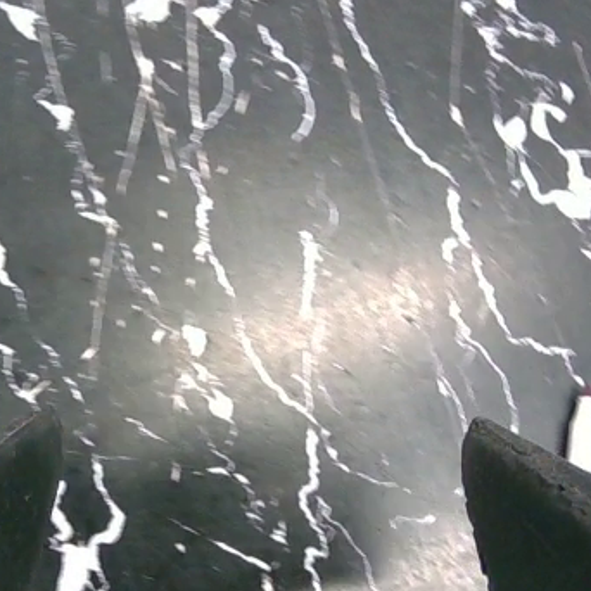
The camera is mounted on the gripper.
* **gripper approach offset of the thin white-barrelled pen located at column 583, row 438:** 1.3 in
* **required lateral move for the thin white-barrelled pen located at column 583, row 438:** right
